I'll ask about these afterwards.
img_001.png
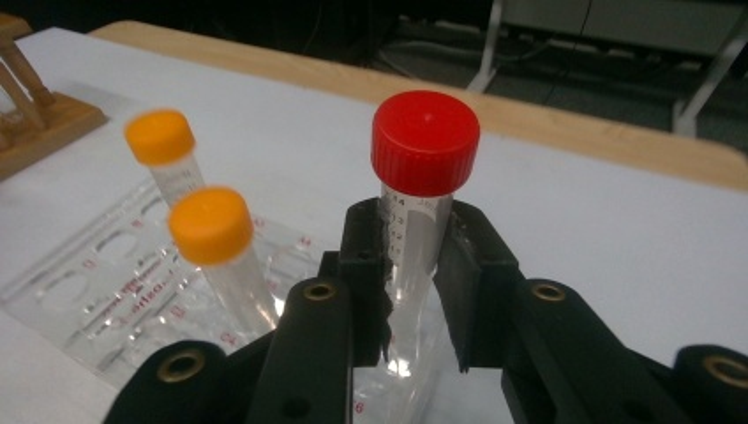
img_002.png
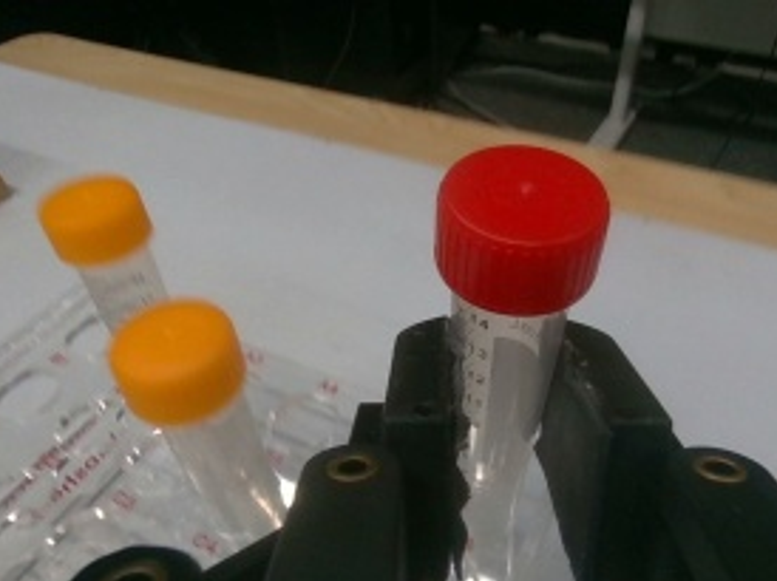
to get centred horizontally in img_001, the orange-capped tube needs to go right.
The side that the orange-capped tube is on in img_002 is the left.
